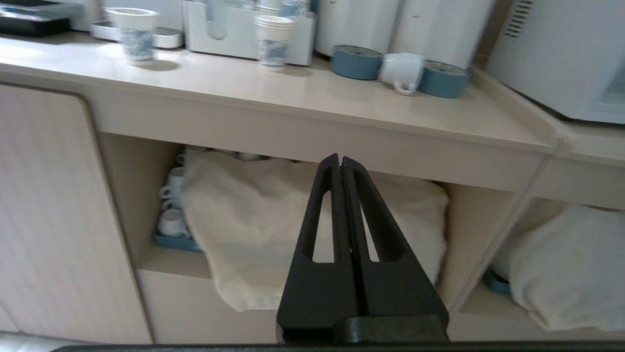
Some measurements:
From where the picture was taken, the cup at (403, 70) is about 66 cm away.
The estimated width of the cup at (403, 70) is 8 cm.
